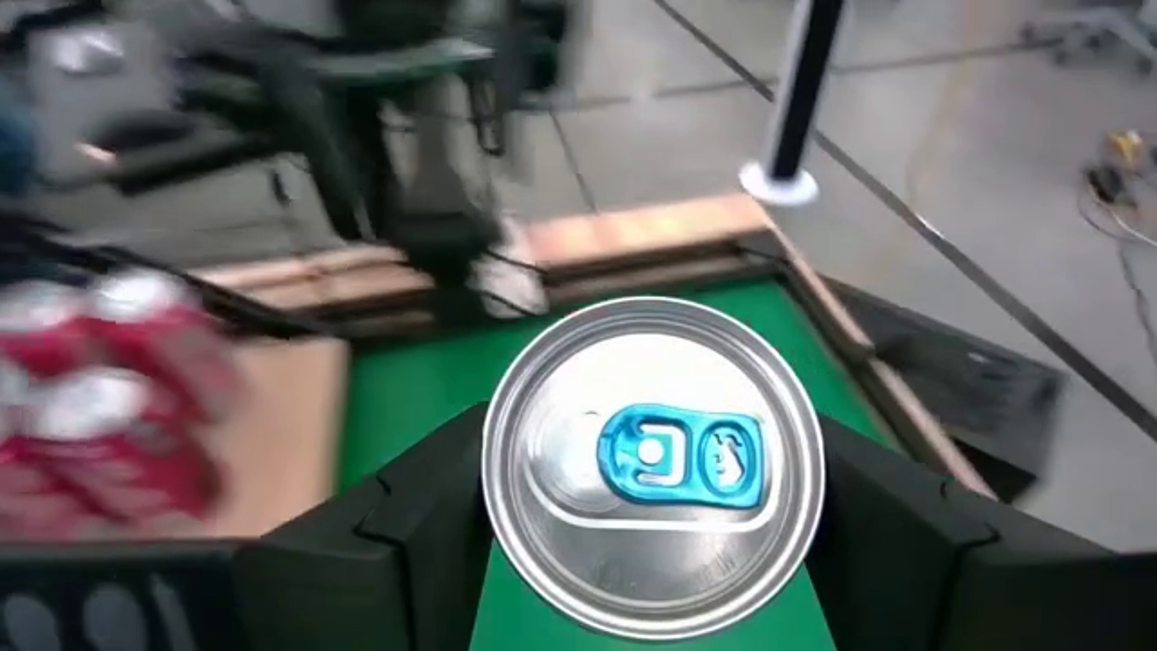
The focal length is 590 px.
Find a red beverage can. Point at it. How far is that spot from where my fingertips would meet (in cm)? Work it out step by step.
Where the fingertips would meet: at (642, 428), depth ≈ 10.9 cm
Red beverage can: at (46, 342), depth ≈ 39.3 cm
Ahead = object depth - fingertip depth = 39.3 - 10.9 = 28.4 cm
Right of the fingertips ≈ -37.6 cm
Down from the fingertips ≈ -0.9 cm
Distance = sqrt(ahead^2 + right^2 + down^2) = sqrt(28.4^2 + (-37.6)^2 + (-0.9)^2) = 47.1 cm
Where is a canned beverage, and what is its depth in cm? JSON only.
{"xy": [653, 445], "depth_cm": 9.4}
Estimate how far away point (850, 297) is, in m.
1.046
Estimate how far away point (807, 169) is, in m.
2.507
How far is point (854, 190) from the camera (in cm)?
240.5
